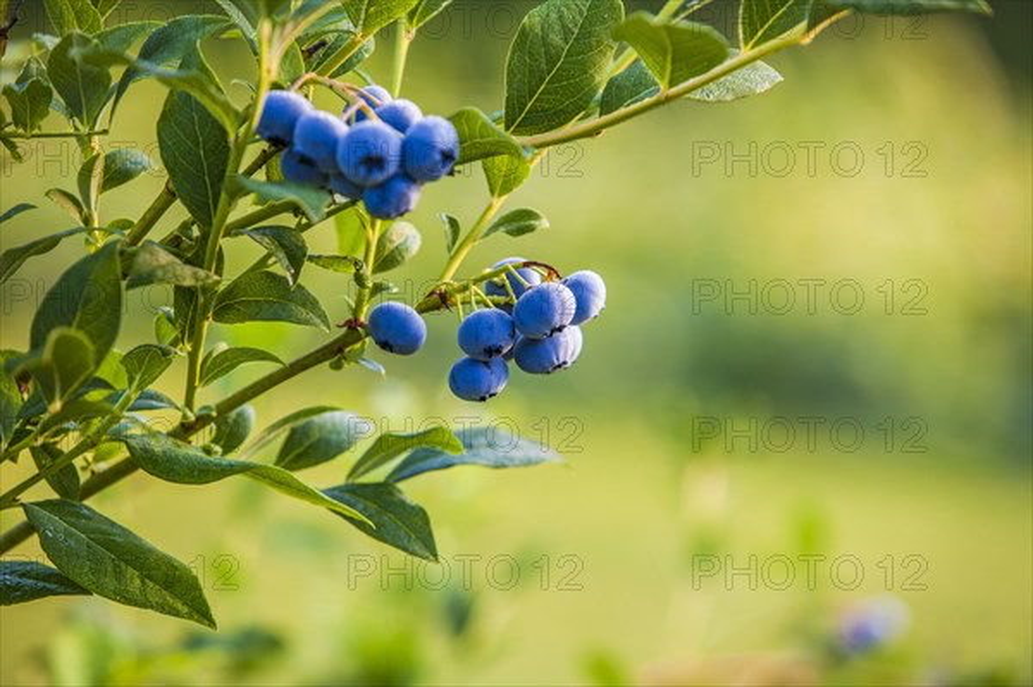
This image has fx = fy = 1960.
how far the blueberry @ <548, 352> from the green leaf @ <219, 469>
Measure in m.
0.082
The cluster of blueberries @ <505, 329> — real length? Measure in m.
0.052
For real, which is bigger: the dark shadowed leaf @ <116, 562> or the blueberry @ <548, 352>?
dark shadowed leaf
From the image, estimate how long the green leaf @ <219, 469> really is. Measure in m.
0.052
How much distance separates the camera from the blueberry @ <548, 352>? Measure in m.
0.444
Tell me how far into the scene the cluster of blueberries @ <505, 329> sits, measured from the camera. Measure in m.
0.440
